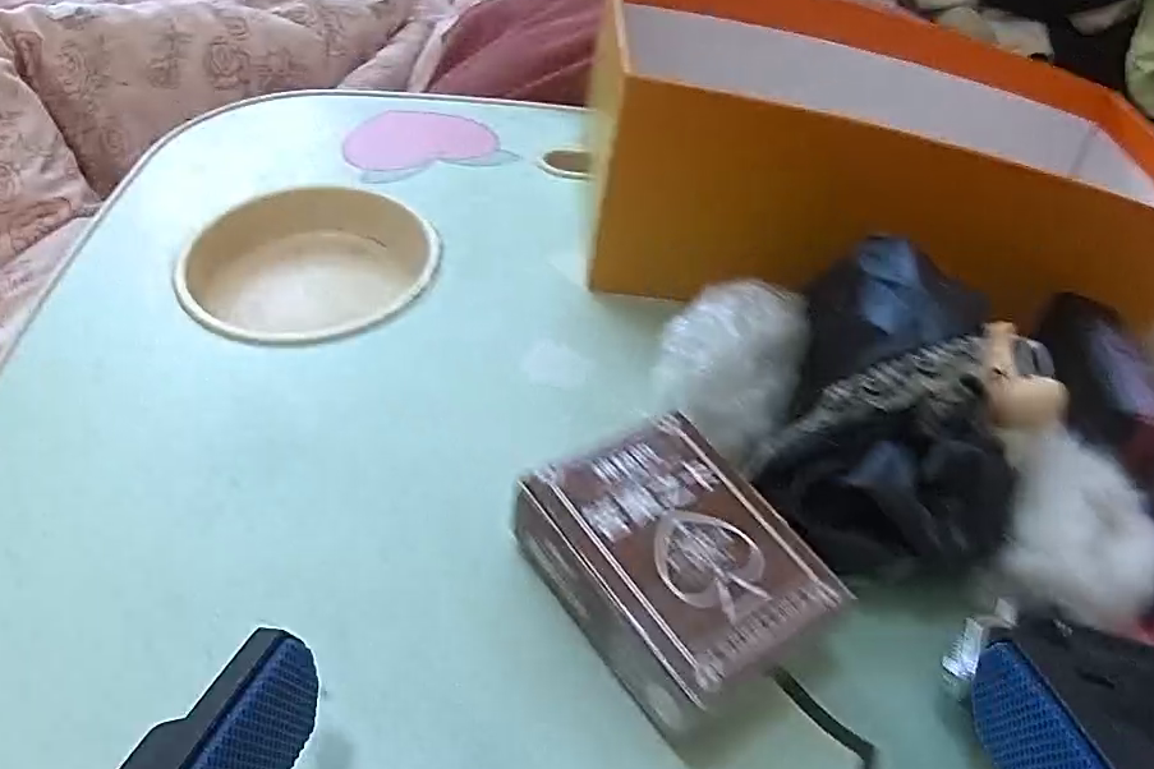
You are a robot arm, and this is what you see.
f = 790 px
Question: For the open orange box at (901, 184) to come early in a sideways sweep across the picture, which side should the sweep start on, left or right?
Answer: right

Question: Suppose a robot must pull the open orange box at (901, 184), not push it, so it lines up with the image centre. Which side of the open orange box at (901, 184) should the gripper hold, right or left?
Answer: left

